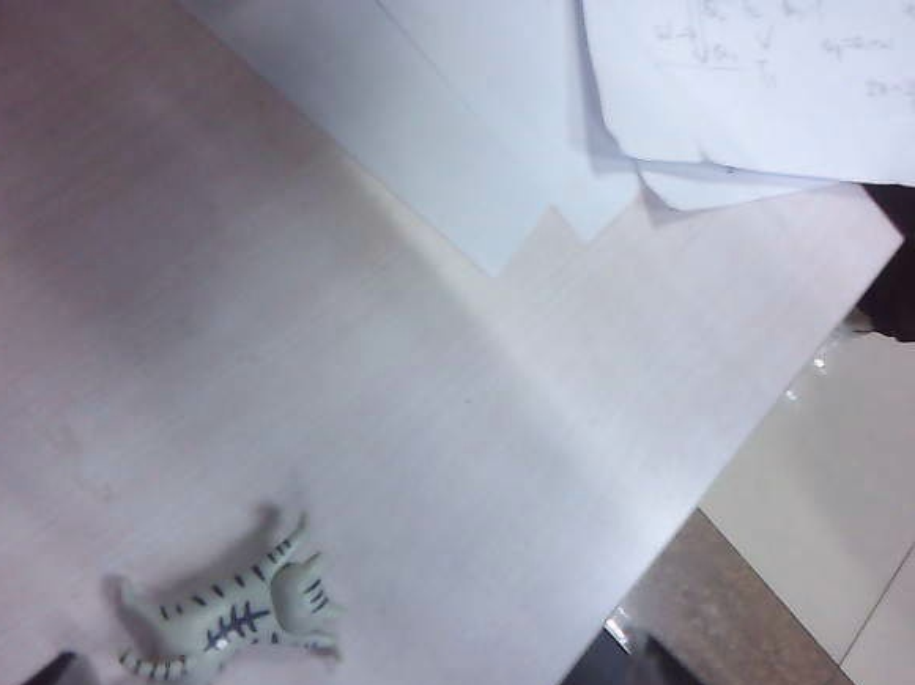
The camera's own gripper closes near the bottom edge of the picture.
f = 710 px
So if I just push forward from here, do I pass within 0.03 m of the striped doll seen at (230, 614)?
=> no
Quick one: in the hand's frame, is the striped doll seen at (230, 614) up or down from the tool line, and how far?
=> down: 0.063 m
